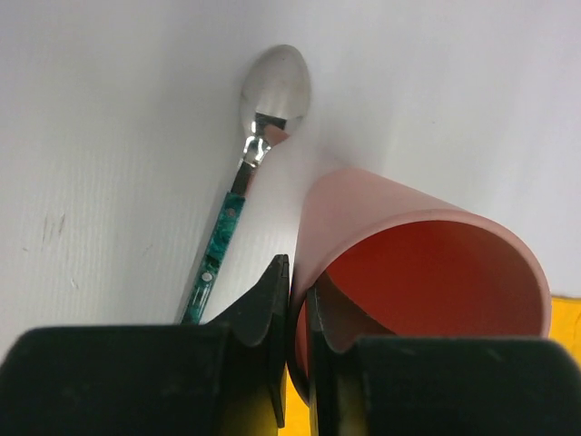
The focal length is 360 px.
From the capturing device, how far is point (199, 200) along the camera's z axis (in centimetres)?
22.6

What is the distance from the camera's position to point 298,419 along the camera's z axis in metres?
0.282

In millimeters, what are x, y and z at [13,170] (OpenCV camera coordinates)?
(-160, -27, 199)

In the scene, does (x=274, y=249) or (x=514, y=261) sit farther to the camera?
(x=274, y=249)

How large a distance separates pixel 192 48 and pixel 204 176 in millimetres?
75

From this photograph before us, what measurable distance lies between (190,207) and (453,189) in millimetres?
190

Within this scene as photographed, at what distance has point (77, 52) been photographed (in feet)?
0.633

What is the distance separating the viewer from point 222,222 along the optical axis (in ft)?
0.743

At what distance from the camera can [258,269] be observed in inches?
9.67

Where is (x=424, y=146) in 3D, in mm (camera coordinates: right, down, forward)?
(92, -51, 252)

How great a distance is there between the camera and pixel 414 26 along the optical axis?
23.0 centimetres

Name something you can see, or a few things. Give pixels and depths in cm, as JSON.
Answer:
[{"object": "cup", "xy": [408, 245], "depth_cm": 19.1}]

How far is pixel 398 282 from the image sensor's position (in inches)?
7.29

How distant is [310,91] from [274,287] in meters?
0.158

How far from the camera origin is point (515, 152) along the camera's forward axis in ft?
0.885

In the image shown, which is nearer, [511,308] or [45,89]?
[511,308]

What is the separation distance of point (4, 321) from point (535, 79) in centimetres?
39.7

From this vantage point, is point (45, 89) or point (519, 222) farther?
point (519, 222)
